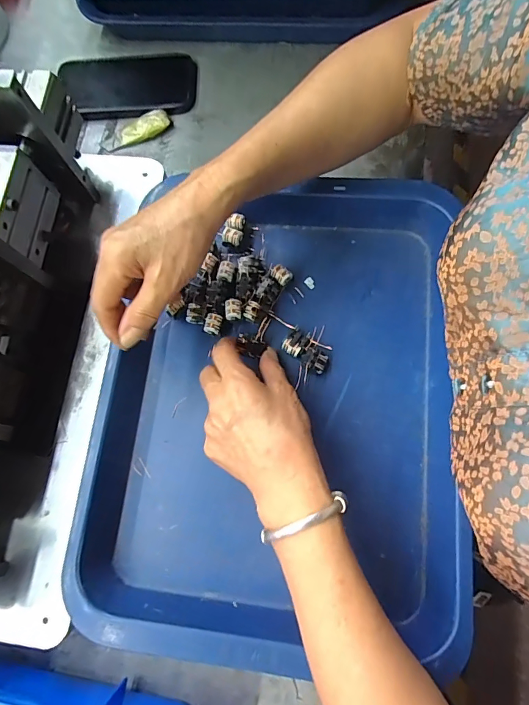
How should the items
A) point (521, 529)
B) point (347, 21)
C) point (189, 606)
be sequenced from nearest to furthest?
1. point (521, 529)
2. point (189, 606)
3. point (347, 21)

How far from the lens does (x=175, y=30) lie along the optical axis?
1.599 ft

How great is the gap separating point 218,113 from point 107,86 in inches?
5.33

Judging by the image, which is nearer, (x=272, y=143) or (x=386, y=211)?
(x=272, y=143)

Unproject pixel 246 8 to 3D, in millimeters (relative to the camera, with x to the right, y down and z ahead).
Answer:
(-20, -374, 448)

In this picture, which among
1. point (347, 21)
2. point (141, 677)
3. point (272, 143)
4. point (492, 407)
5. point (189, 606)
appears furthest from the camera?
point (347, 21)

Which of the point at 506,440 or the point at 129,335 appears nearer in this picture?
the point at 506,440

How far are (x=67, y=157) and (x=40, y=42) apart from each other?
1.050 ft

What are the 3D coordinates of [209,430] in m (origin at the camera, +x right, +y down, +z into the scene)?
(-0.040, 0.056, 0.298)

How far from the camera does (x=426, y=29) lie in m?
0.27

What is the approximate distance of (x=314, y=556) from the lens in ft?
0.80

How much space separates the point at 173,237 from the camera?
0.27 metres

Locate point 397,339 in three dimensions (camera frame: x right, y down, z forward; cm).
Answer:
(12.0, -1.2, 37.0)

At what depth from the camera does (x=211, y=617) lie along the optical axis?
0.30m

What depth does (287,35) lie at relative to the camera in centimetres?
48.2

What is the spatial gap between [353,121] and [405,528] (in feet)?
1.03

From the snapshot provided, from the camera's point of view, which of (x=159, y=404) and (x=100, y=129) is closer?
(x=159, y=404)

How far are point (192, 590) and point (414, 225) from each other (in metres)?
0.37

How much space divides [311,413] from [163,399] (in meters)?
0.13

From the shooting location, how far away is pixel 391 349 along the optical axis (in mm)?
367

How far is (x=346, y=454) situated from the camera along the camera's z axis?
0.34m

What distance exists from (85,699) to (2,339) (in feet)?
0.91

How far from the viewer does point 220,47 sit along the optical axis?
50.5cm
